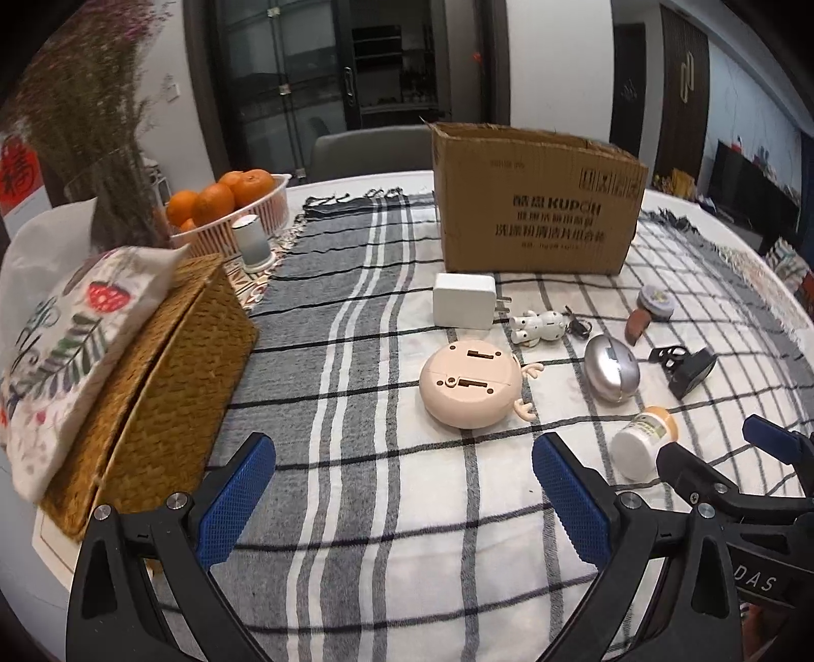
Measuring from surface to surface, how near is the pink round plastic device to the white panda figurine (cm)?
4.5
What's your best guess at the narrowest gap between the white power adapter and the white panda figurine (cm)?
1.5
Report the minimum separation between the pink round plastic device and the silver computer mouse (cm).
6.4
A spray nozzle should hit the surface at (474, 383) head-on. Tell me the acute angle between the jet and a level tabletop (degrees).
85
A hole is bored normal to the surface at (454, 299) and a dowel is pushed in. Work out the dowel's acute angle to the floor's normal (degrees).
87
